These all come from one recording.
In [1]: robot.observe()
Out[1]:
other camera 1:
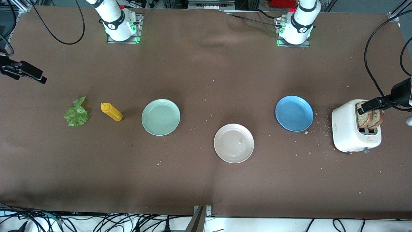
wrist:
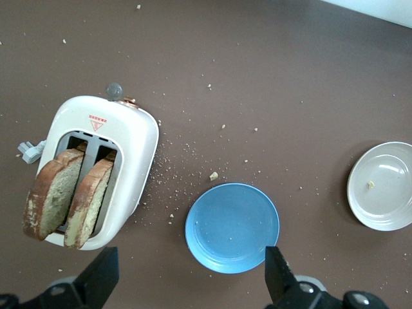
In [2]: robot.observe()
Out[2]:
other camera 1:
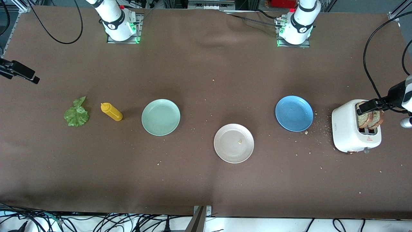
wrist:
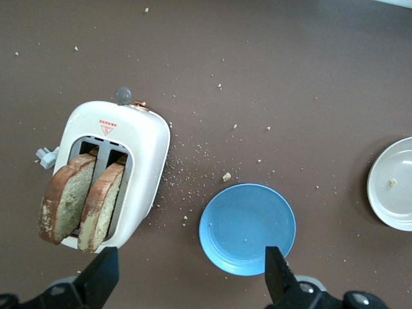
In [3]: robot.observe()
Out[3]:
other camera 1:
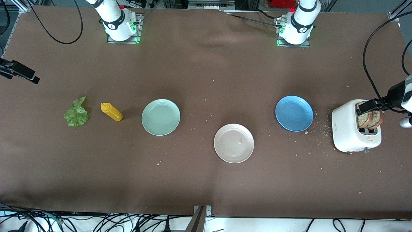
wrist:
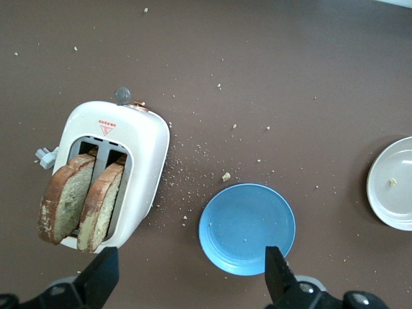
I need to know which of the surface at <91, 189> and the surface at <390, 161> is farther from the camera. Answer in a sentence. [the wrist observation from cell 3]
For the surface at <91, 189> versus the surface at <390, 161>, the deeper object is the surface at <390, 161>.

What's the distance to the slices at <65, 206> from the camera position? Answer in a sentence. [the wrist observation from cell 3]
The depth of the slices at <65, 206> is 12.0 inches.

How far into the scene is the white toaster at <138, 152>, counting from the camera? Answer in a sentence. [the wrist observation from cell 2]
The range from the camera to the white toaster at <138, 152> is 13.6 inches.

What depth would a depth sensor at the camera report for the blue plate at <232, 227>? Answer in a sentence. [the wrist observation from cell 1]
Looking through the camera, the blue plate at <232, 227> is about 21.1 inches away.

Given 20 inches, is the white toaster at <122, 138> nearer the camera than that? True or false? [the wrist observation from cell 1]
true

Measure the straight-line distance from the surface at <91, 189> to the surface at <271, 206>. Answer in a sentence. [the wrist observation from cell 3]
In the real scene, the surface at <91, 189> and the surface at <271, 206> are separated by 14.1 inches, point to point.

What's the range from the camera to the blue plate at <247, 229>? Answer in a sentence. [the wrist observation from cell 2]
The blue plate at <247, 229> appears at a camera distance of 20.7 inches.

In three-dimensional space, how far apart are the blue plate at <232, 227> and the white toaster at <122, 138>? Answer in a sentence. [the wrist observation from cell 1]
Between the blue plate at <232, 227> and the white toaster at <122, 138>, the distance is 12.3 inches.

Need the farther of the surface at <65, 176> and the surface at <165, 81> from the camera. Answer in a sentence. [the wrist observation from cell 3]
Comparing the surface at <165, 81> and the surface at <65, 176>, the more distant object is the surface at <165, 81>.

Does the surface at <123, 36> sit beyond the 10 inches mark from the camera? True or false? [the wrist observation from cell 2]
true

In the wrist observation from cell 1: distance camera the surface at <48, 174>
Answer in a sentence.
In camera coordinates, the surface at <48, 174> has a depth of 11.0 inches.

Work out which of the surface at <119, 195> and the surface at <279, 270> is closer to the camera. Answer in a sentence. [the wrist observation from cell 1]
Checking the surface at <119, 195> against the surface at <279, 270>, the one with less depth is the surface at <279, 270>.

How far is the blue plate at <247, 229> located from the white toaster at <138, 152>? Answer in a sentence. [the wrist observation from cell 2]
The distance from the blue plate at <247, 229> to the white toaster at <138, 152> is 11.8 inches.

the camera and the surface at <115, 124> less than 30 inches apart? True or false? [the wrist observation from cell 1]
true

